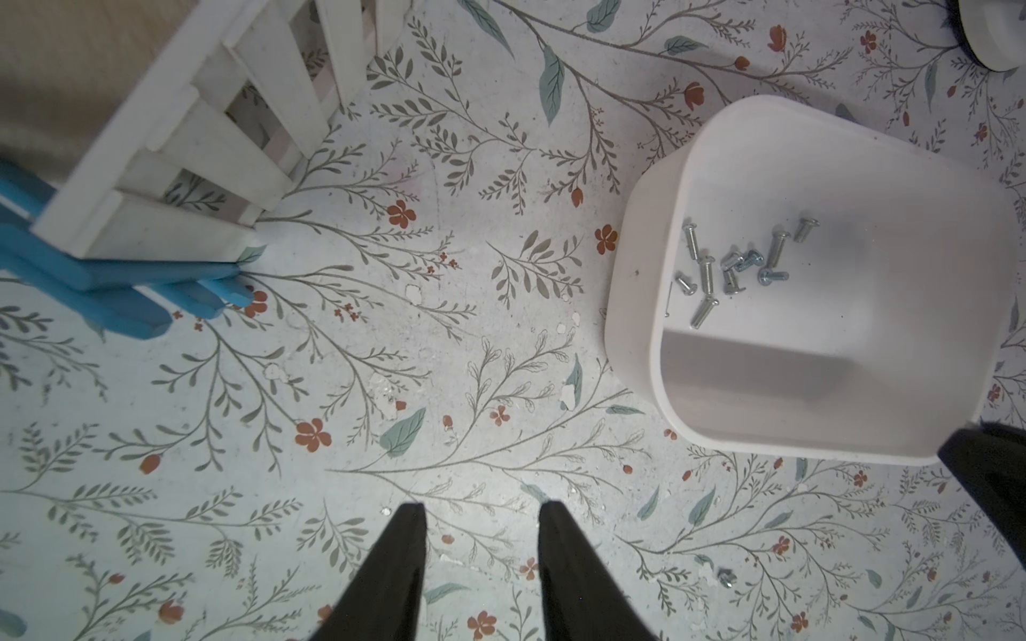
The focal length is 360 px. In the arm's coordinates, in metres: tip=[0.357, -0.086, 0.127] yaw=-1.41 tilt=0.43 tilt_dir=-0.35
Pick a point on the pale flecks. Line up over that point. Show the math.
Pale flecks: pixel (412, 291)
Going straight down, the gripper lands at: (445, 389)
Gap right in the picture ≈ -0.017 m
Gap up in the picture ≈ 0.055 m
Picture right, in the arm's axes = (cos(yaw), sin(yaw)) = (cos(-1.41), sin(-1.41)) = (0.160, -0.987)
Picture up, in the arm's axes = (-sin(yaw), cos(yaw)) = (0.987, 0.160)
Move = gap right · picture right + gap up · picture up = -0.017 · (0.160, -0.987) + 0.055 · (0.987, 0.160) = (0.052, 0.026) m
Goal = tip + move = (0.357, -0.086) + (0.052, 0.026) = (0.409, -0.060) m
Distance to move = √(0.052² + 0.026²) = 0.058 m
Already lined up (within 0.02 m)? 0.058 ≥ 0.02, so no
